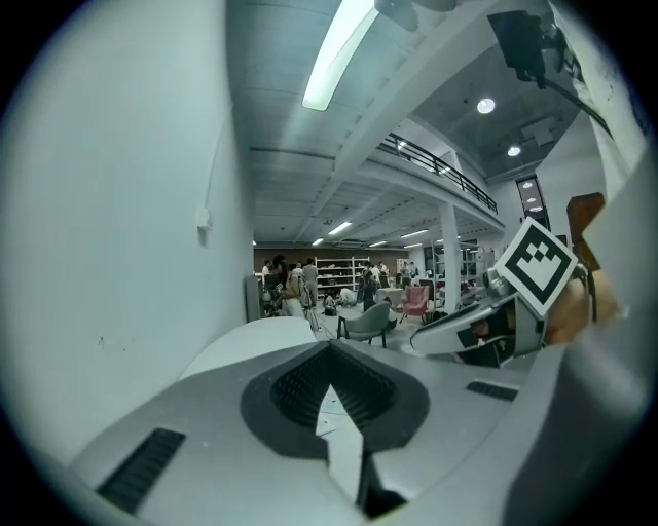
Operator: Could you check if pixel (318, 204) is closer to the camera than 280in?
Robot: yep
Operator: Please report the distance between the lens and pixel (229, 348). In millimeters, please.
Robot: 567mm
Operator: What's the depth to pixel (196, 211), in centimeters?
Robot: 53.6cm
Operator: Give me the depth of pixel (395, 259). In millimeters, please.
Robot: 5317mm
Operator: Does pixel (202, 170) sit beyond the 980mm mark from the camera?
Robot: nope
